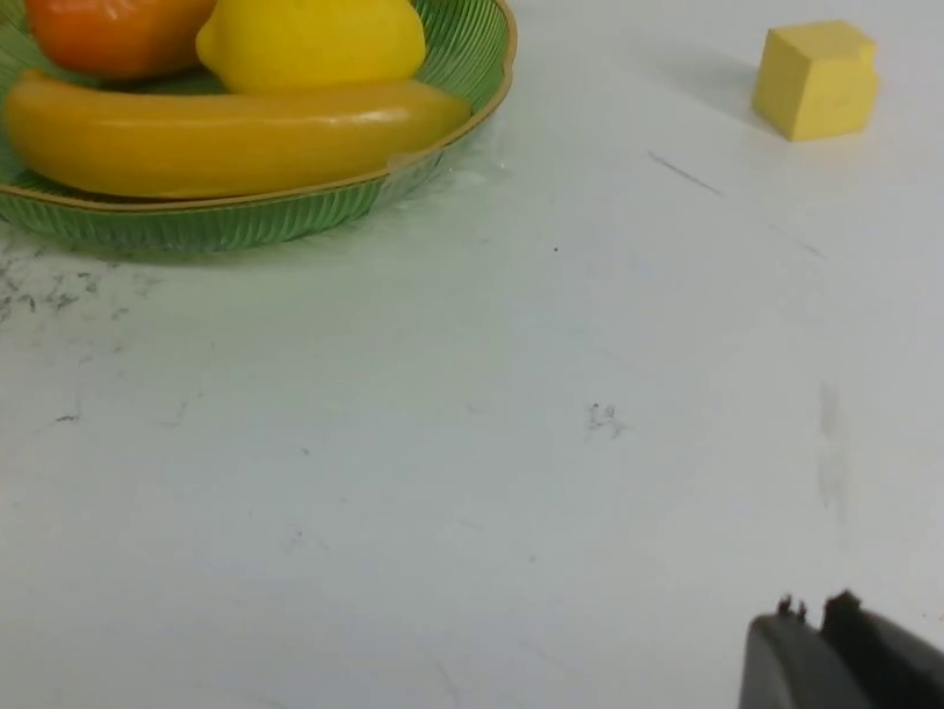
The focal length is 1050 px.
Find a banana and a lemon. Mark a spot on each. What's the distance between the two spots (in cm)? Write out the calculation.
Banana: pixel (117, 143), depth: about 37.5 cm
Lemon: pixel (278, 44), depth: about 37.4 cm
Difference in the image plane: about 6.7 cm
Depth difference = 37.5 - 37.4 = 0.1 cm
Total distance = sqrt(difference in the image plane^2 + depth difference^2) = sqrt(6.7^2 + 0.1^2) = 6.7 cm
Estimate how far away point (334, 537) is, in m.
0.281
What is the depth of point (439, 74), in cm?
44.2
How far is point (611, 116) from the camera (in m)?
0.448
